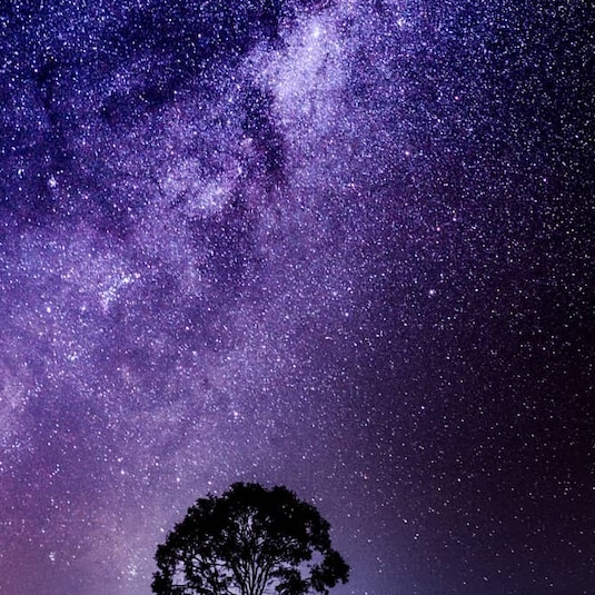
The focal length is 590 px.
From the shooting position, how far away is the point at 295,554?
26.8m

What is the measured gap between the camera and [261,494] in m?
27.0

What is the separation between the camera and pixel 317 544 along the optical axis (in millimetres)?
27186

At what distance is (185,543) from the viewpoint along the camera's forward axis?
1045 inches

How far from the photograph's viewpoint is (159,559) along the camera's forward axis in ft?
87.1
